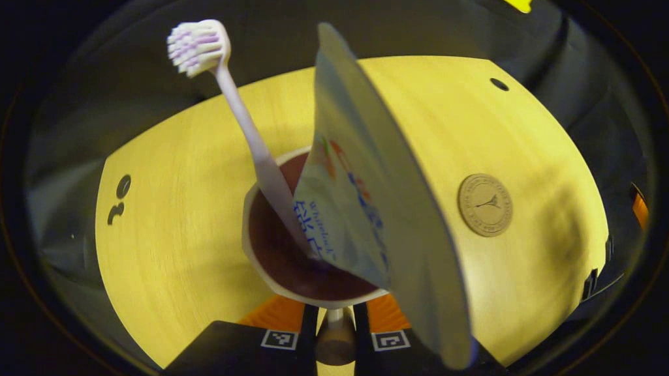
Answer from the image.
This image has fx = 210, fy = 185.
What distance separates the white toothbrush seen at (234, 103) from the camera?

Along the camera's viewing axis, the white toothbrush seen at (234, 103) is 2.9 inches out.

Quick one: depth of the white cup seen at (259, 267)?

The camera is separated from the white cup seen at (259, 267) by 2.9 inches.

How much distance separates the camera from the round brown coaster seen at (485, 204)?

The estimated depth of the round brown coaster seen at (485, 204) from the camera is 8.3 inches.

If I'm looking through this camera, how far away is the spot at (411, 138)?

Along the camera's viewing axis, the spot at (411, 138) is 9.8 inches out.

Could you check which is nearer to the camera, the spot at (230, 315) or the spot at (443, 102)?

Between the spot at (230, 315) and the spot at (443, 102), the one closer to the camera is the spot at (230, 315).

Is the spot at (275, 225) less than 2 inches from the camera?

No.

